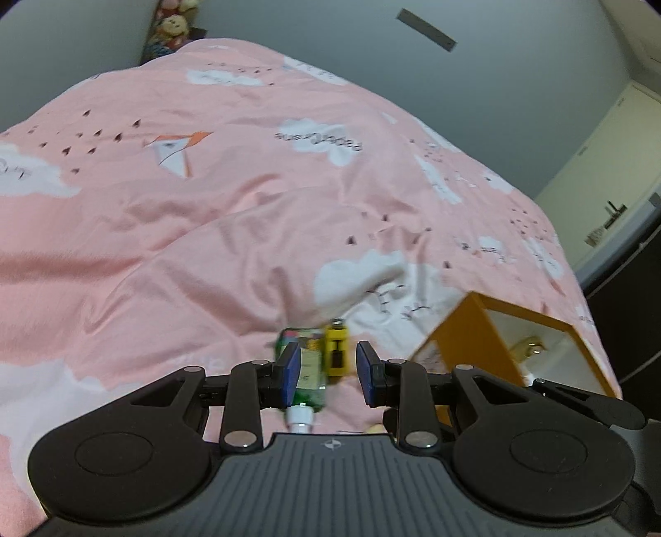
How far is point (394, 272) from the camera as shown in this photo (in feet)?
1.253

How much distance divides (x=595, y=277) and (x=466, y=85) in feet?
5.542

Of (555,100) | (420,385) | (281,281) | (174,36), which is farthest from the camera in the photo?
(555,100)

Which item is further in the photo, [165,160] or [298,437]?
[165,160]

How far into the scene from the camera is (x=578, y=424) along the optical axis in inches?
2.05

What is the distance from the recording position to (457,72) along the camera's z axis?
1.664 meters

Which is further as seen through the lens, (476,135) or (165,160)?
(476,135)

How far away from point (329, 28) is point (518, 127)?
159.3 centimetres

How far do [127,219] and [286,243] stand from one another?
174 millimetres

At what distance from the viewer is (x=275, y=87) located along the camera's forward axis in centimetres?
59.2

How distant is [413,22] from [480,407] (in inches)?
87.23

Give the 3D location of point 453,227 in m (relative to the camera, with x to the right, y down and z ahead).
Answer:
(0.267, -0.108, 0.641)

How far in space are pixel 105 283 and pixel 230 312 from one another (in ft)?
0.394

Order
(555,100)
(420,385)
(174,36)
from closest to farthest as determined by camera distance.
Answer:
(420,385) → (174,36) → (555,100)

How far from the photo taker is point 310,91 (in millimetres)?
621

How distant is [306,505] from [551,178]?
10.089 feet

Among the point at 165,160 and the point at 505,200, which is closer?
the point at 165,160

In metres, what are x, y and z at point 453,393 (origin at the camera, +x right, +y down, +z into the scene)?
(0.040, 0.038, 0.090)

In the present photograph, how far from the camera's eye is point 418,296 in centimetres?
41.0

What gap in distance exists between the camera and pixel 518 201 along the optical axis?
1.083 m

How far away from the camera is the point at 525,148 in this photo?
201.5 centimetres

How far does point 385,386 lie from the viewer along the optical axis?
103 millimetres

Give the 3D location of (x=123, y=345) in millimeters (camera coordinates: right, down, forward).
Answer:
(-154, 51, 186)
